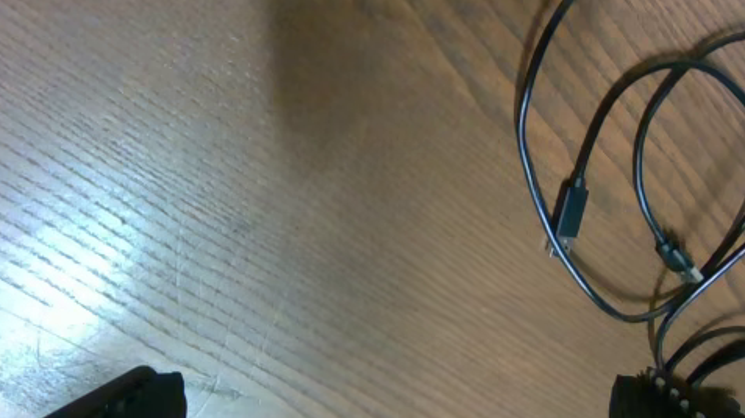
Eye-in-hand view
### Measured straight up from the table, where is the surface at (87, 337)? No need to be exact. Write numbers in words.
zero centimetres

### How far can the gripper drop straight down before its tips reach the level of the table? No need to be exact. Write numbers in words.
fifteen centimetres

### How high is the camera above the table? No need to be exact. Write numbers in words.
twenty-three centimetres

